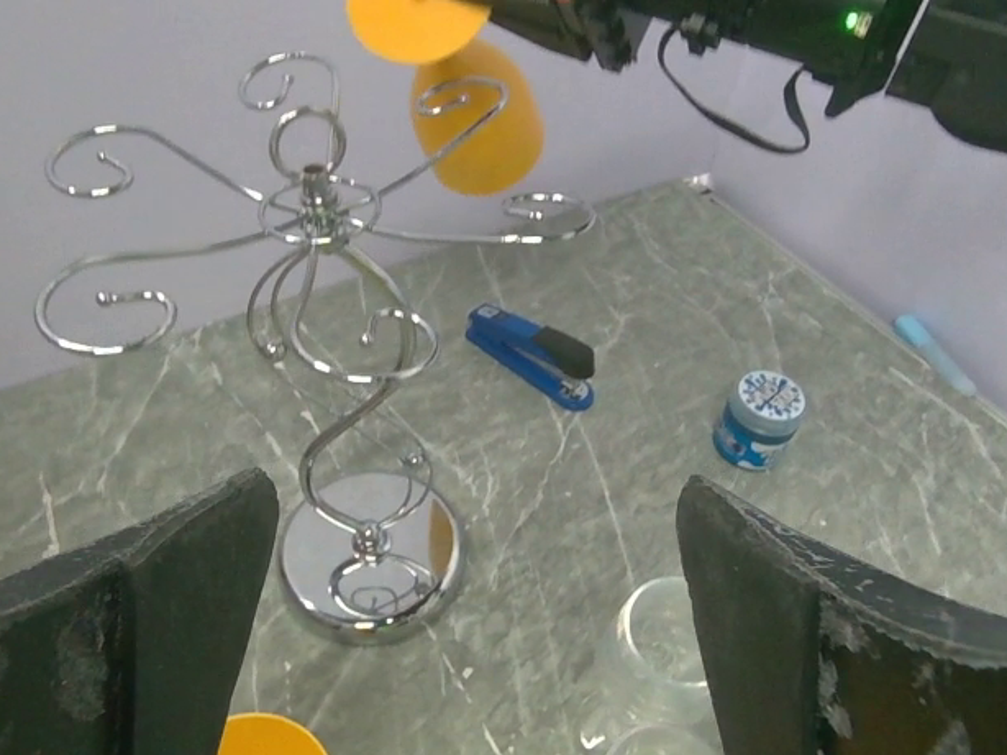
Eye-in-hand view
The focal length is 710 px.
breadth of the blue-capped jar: 0.06 m.
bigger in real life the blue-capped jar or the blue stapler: The blue stapler.
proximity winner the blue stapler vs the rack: The rack.
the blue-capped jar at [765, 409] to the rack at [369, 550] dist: 0.35 m.
